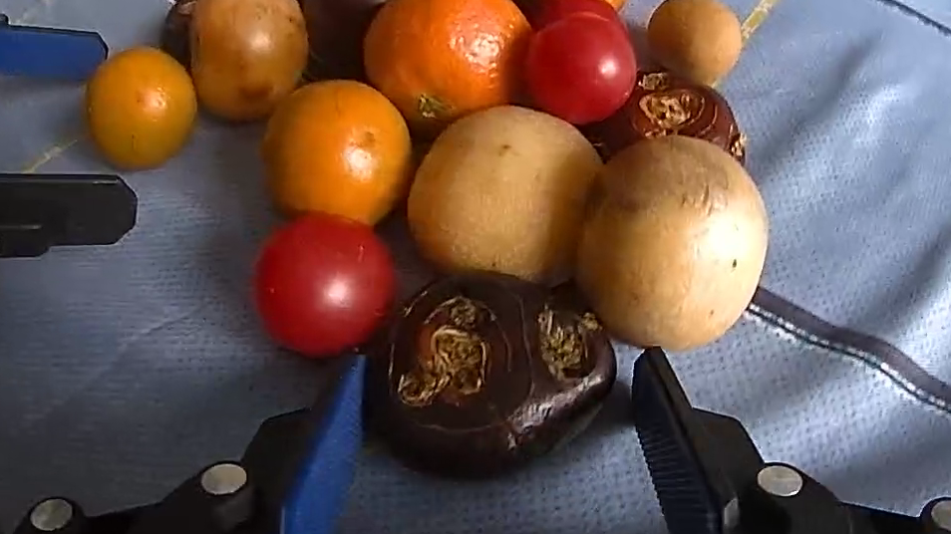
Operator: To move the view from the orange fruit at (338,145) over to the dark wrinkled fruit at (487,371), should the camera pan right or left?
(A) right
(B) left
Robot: (A)
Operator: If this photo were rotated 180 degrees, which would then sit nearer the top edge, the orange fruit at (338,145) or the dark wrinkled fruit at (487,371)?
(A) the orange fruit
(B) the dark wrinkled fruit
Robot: (B)
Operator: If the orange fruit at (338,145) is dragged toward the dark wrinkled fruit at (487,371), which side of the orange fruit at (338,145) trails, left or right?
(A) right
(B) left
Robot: (B)
